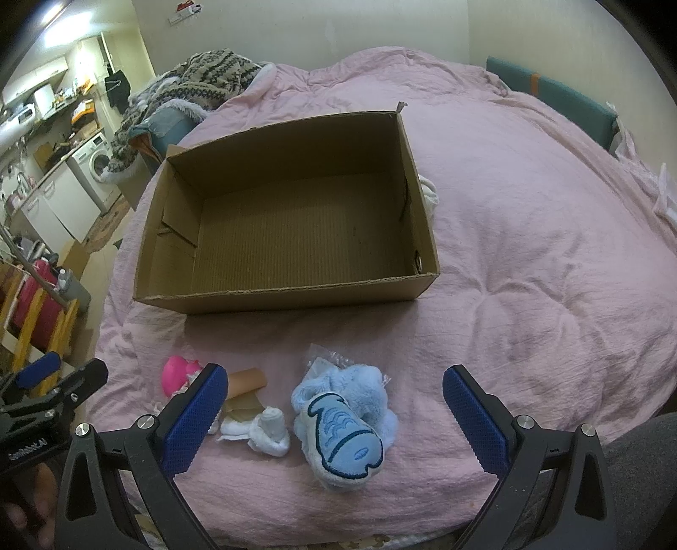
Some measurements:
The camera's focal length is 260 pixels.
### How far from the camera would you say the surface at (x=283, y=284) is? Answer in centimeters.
29.0 cm

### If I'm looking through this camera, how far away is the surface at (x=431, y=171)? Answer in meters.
0.386 m

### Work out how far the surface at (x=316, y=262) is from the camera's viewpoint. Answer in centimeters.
29.3 cm

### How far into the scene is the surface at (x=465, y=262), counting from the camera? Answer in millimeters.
284 mm

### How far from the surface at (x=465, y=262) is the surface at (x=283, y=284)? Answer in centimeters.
21.5 cm

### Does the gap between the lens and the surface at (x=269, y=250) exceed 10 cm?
yes

